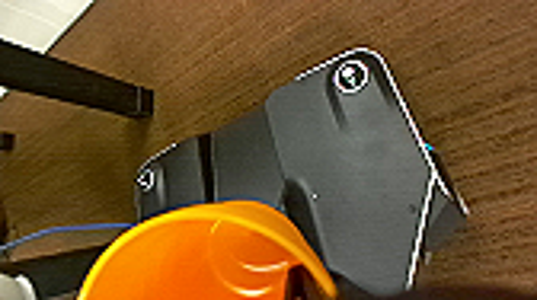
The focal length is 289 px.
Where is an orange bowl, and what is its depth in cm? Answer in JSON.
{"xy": [199, 256], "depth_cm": 15.4}
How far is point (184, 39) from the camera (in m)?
0.954
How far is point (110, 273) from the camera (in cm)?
12.5
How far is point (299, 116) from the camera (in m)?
0.535
